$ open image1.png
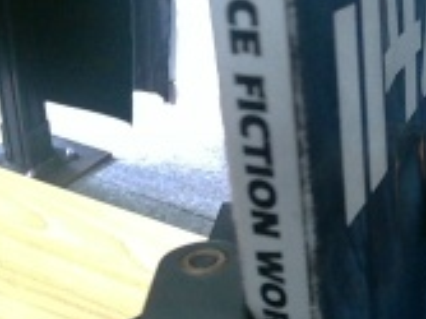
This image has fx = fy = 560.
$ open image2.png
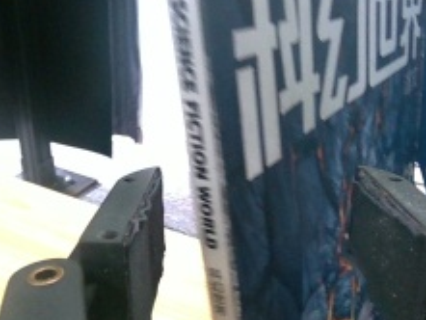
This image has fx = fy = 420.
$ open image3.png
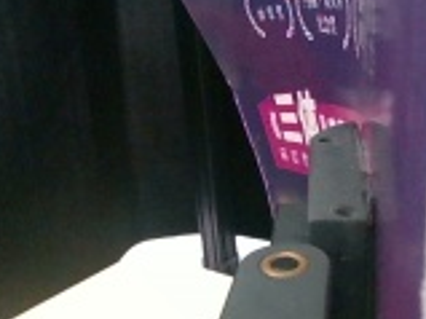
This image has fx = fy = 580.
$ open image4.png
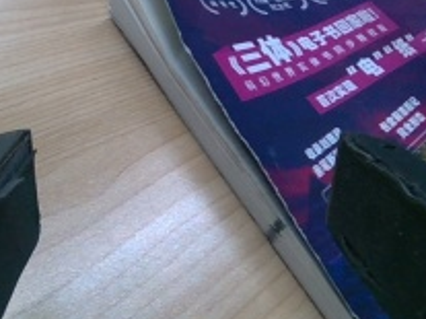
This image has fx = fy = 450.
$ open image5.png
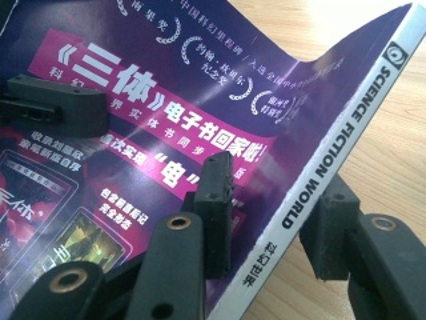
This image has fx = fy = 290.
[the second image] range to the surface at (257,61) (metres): 0.08
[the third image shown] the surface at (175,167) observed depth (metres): 1.77
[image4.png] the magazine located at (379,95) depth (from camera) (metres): 0.21
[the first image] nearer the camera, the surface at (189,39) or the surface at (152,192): surface at (152,192)
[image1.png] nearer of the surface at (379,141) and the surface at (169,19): surface at (379,141)
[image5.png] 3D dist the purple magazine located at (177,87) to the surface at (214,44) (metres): 0.03
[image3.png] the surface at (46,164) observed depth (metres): 1.50
